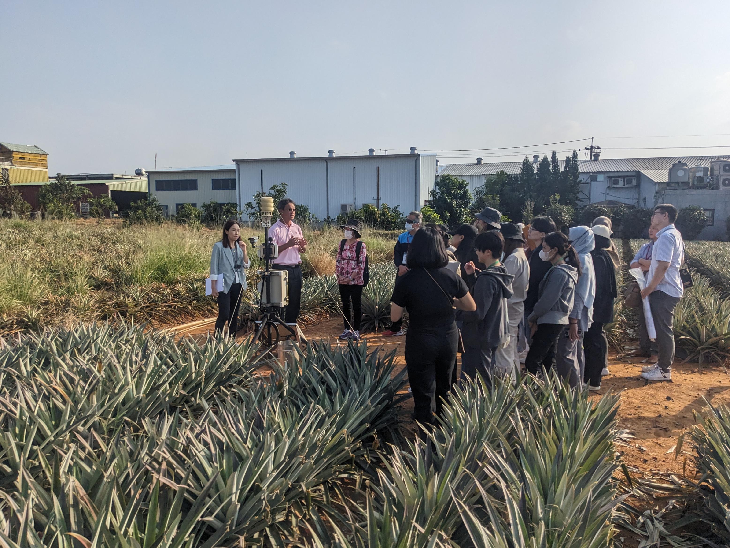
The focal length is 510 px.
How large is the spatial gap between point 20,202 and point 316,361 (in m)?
29.6

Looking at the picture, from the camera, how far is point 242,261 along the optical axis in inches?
245

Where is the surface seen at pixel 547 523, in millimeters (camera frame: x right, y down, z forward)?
(768, 1049, 2139)

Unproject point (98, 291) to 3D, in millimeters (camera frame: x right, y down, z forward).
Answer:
(-4313, 288, 8254)

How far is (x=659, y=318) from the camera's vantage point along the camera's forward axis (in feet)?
17.1

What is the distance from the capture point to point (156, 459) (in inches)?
99.4

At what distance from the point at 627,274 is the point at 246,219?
3030 cm

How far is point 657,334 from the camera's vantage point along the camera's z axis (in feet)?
17.4

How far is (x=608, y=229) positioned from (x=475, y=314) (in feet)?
7.99

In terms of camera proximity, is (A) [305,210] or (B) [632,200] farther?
(B) [632,200]

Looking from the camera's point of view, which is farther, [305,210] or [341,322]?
[305,210]

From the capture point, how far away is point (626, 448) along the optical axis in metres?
3.81

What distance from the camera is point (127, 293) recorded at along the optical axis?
810cm

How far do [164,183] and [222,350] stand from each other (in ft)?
147

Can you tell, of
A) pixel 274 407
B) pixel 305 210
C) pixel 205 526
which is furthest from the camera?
pixel 305 210

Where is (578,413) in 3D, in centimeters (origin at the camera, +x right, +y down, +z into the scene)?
(136, 89, 324)

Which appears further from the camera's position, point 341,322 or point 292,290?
point 341,322

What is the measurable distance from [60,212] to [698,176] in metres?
41.0

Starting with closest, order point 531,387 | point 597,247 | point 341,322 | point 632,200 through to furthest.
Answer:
point 531,387, point 597,247, point 341,322, point 632,200

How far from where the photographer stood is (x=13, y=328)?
21.4 ft

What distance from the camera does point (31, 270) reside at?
8337 millimetres

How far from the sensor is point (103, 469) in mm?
2369

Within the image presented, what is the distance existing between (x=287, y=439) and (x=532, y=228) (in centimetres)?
327
